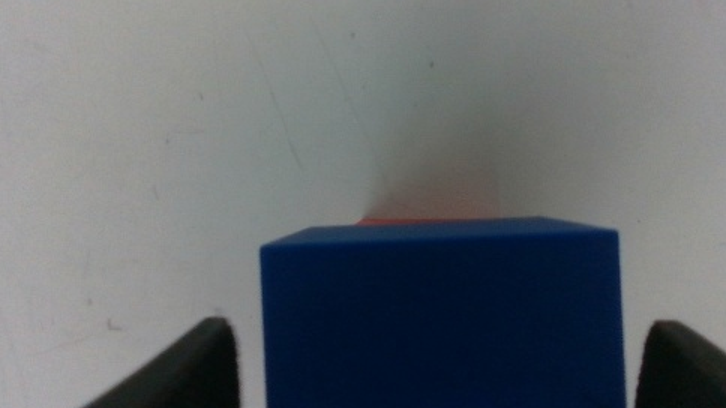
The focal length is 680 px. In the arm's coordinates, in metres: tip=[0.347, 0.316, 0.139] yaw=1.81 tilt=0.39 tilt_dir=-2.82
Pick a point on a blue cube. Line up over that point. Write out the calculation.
Blue cube: at (441, 339)
Spot straight below the gripper: (433, 366)
Offset right in the picture ≈ 0.001 m
Offset up in the picture ≈ 0.005 m
Picture right, in the arm's axes = (cos(yaw), sin(yaw)) = (cos(1.81), sin(1.81)) = (-0.237, 0.972)
Picture up, in the arm's axes = (-sin(yaw), cos(yaw)) = (-0.972, -0.237)
Move = offset right × picture right + offset up × picture up = 0.001 × (-0.237, 0.972) + 0.005 × (-0.972, -0.237) = (-0.005, 0.000) m
Target = tip + move = (0.347, 0.316) + (-0.005, 0.000) = (0.342, 0.316) m
Length of the move = √((-0.005)² + 0.000²) = 0.005 m
Lined up before moving (within 0.02 m)? 0.005 < 0.02, so yes
